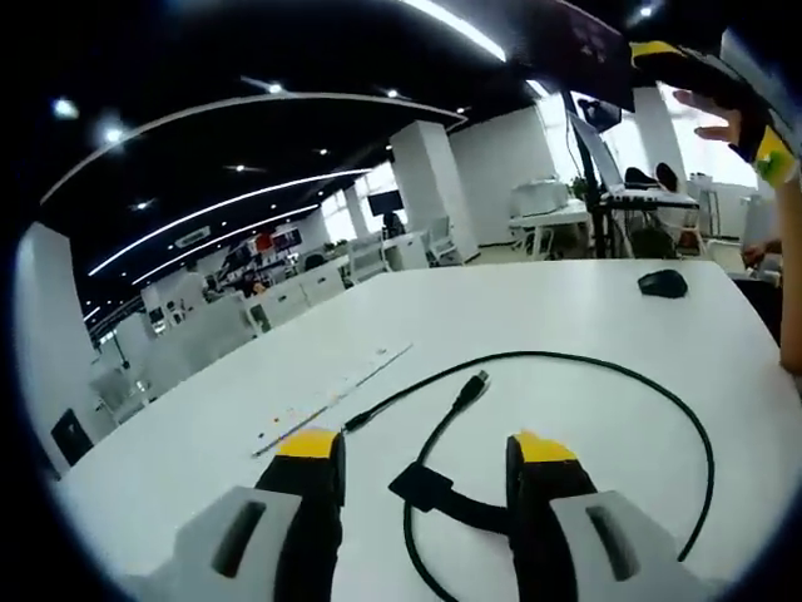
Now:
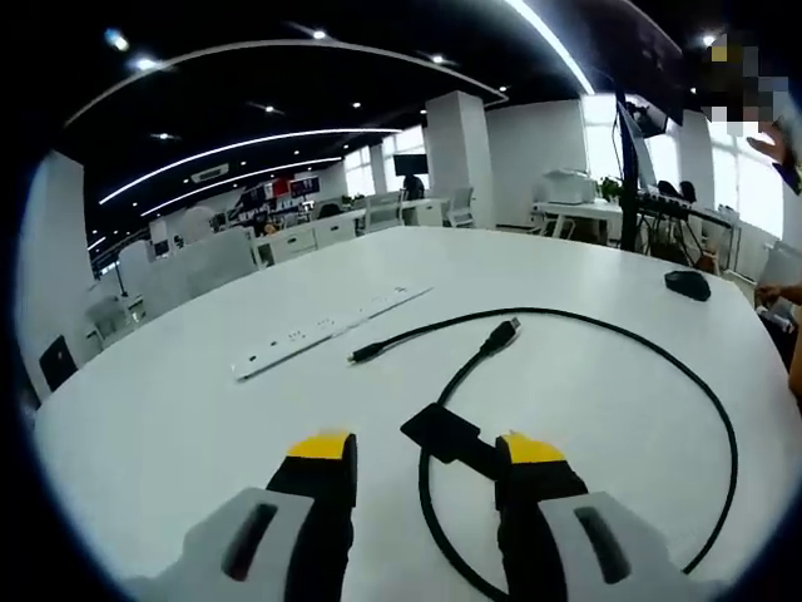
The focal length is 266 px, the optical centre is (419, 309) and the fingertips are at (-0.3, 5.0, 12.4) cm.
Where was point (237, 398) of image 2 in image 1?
[252, 473]
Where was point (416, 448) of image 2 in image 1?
[400, 502]
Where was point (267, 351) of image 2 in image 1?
[272, 428]
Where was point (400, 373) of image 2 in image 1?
[385, 438]
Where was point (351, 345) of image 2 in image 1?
[343, 416]
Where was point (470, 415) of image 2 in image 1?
[444, 470]
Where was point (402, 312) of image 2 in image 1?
[384, 377]
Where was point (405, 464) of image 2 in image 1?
[391, 518]
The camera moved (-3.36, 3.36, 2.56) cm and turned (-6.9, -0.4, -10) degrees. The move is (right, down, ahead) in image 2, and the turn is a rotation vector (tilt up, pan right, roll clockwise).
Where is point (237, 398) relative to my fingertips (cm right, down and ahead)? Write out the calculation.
Same point in image 1: (252, 473)
Lens distortion: too large to triangulate
Depth ≈ 20.4 cm
Right of the camera ≈ -17.8 cm
Down from the camera ≈ 8.7 cm
From the fingertips = (right, down, depth) - fingertips = (-17.8, 8.7, 20.4) - (-0.3, 5.0, 12.4) = (-17.5, 3.7, 8.0) cm
Would closing now pinch that exact spot? no
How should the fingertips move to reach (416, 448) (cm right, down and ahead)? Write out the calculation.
Same point in image 1: (400, 502)
Lens distortion: too large to triangulate
Depth ≈ 15.3 cm
Right of the camera ≈ -0.2 cm
Down from the camera ≈ 8.9 cm
From the fingertips = (right, down, depth) - fingertips = (-0.2, 8.9, 15.3) - (-0.3, 5.0, 12.4) = (0.1, 3.9, 2.9) cm
Would closing now pinch that exact spot? no
